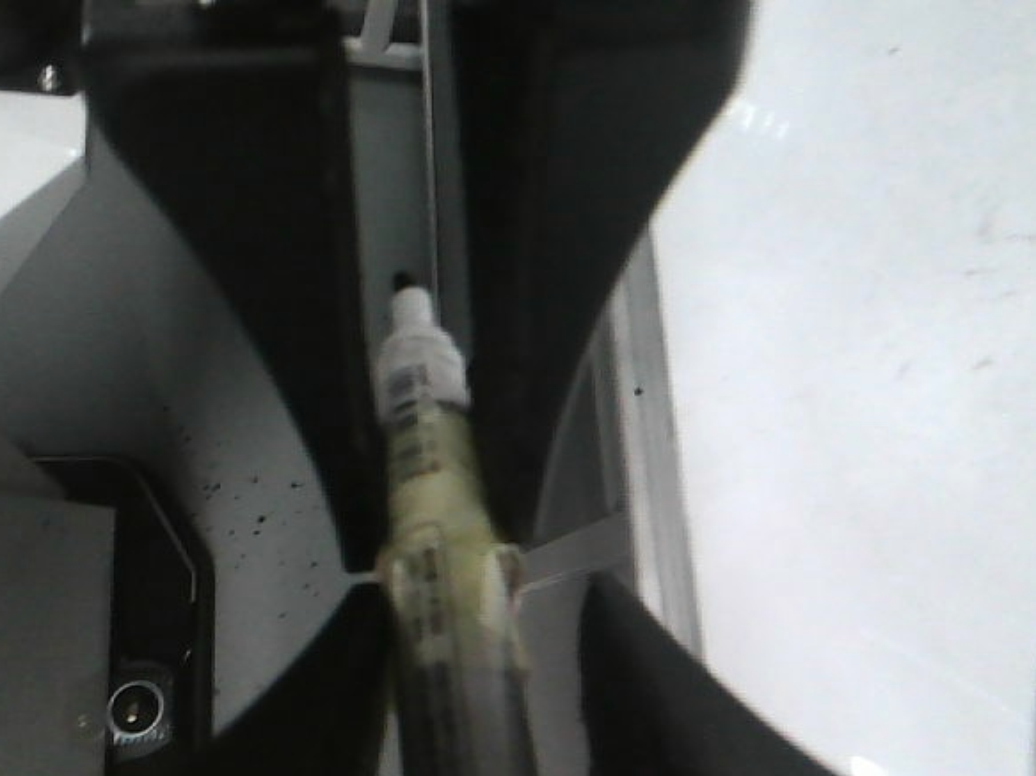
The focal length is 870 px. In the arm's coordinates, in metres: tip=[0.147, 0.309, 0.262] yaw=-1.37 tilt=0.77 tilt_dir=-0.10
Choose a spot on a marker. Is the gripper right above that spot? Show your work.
Marker: pixel (429, 462)
Spot straight below the gripper: (502, 644)
Gap right in the image ≈ -0.013 m
Gap up in the image ≈ 0.022 m
Image right, in the arm's axes = (cos(yaw), sin(yaw)) = (cos(-1.37), sin(-1.37)) = (0.199, -0.980)
Image up, in the arm's axes = (-sin(yaw), cos(yaw)) = (0.980, 0.199)
Move = gap right × image right + gap up × image up = -0.013 × (0.199, -0.980) + 0.022 × (0.980, 0.199) = (0.019, 0.017) m
Goal = tip + move = (0.147, 0.309) + (0.019, 0.017) = (0.166, 0.326) m
Length of the move = √(0.019² + 0.017²) = 0.025 m
Lined up (within 0.02 m)? 0.025 ≥ 0.02, so no
